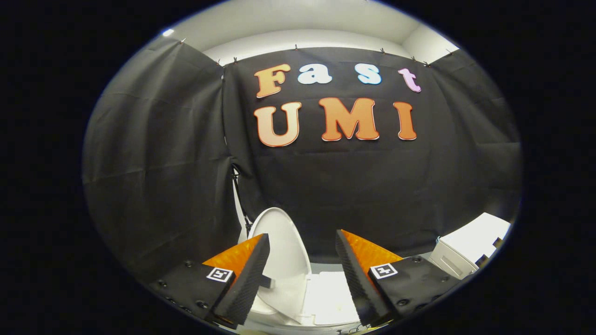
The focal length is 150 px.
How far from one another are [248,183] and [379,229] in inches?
44.53

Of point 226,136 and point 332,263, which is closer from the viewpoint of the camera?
point 226,136

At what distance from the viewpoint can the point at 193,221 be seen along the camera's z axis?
0.677 metres

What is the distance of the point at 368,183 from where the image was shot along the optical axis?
99.2 cm

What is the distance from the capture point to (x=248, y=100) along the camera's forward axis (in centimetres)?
101.1

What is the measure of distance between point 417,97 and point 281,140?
124.6 centimetres

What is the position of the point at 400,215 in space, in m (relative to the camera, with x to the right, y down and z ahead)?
(0.786, 0.384, 0.992)

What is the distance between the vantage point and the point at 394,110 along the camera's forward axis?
0.901 m

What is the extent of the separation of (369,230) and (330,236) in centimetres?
31.8

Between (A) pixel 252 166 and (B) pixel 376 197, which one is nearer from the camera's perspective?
(B) pixel 376 197

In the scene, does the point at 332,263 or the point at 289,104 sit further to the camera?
the point at 332,263

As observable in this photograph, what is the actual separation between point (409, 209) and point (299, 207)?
2.930ft

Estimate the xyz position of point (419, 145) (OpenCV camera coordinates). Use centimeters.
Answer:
(90.4, -25.1, 90.5)

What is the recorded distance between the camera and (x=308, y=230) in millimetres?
1147

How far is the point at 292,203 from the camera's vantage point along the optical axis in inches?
43.76

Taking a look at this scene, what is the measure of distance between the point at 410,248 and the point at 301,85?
190.3cm

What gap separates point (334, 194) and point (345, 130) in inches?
19.80

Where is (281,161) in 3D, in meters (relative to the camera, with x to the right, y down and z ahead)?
(-0.147, -0.100, 1.052)

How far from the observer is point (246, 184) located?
1.142 meters

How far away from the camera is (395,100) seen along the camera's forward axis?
888mm

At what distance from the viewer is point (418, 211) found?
3.150ft
